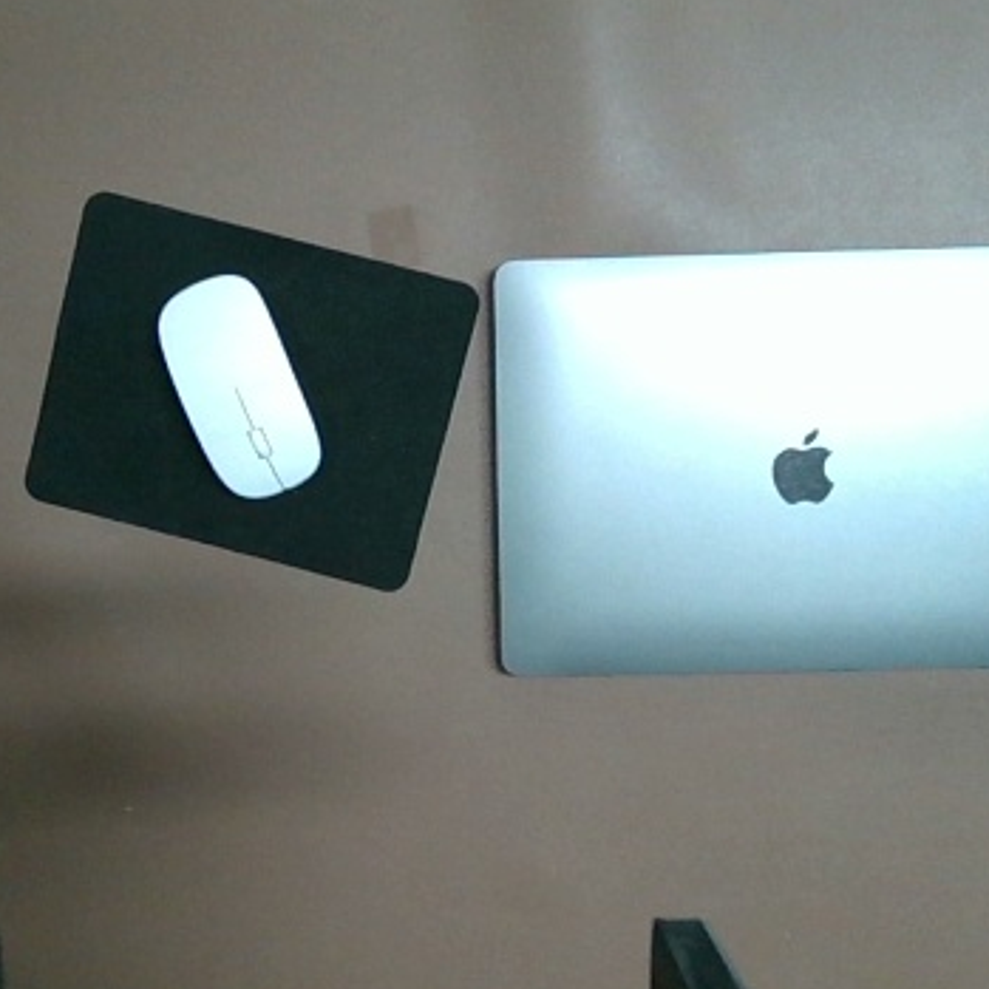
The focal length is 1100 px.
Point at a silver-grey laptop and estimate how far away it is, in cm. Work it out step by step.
Position in the image: (775, 463)
Edges: (801, 256), (811, 667)
Size in the image = √((811 − 801)² + (667 − 256)²) = 411 px
Actual size ≈ 20.7 cm
Distance = focal length × actual size / size in the image = 1100 × 20.7 / 411 = 55.4 cm
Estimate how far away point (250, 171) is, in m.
0.549
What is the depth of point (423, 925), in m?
0.596
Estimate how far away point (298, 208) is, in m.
0.551
